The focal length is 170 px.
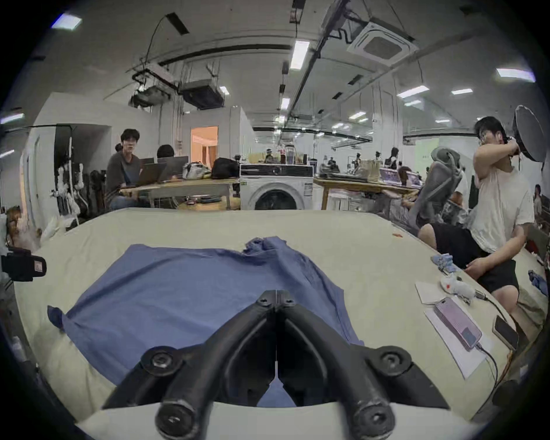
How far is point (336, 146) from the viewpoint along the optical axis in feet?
23.458

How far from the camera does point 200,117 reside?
4.993 meters

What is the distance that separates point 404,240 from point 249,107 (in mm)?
8538

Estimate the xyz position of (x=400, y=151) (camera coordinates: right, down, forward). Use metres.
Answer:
(4.807, -2.596, 4.804)

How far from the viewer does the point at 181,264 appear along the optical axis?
0.406m

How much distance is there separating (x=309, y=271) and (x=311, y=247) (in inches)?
6.33

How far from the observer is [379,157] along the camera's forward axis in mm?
4259

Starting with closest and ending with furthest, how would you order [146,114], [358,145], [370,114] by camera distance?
1. [146,114]
2. [370,114]
3. [358,145]

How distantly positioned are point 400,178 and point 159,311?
7.690 feet

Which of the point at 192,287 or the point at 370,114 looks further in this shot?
the point at 370,114

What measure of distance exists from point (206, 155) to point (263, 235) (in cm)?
625.8

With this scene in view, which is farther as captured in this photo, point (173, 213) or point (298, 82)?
point (298, 82)

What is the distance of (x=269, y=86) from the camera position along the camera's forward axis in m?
6.086

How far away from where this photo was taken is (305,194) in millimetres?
1311

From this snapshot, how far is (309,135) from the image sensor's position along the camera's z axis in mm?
7342

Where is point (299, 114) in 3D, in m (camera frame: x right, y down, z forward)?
(1.224, -5.304, 7.237)

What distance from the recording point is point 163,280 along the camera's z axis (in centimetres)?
33.6

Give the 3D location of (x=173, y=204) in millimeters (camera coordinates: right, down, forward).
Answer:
(-1142, -171, 1651)

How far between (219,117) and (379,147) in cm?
598.7

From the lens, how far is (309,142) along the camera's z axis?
7430mm

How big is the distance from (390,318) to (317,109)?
9214 mm

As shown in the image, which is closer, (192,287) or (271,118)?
(192,287)

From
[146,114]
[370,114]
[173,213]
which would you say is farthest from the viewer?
[370,114]
